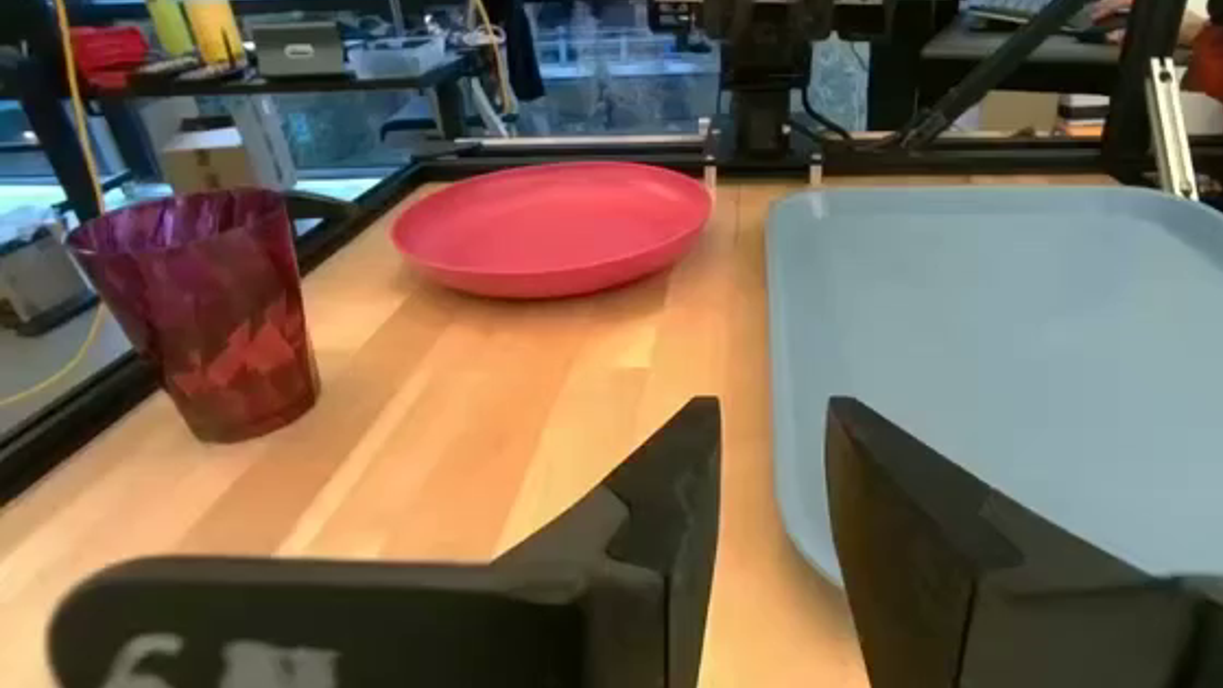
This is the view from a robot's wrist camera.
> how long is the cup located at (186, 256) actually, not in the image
I'd put the cup located at (186, 256) at 135 mm.
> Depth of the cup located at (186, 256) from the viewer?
I'd say 320 mm.
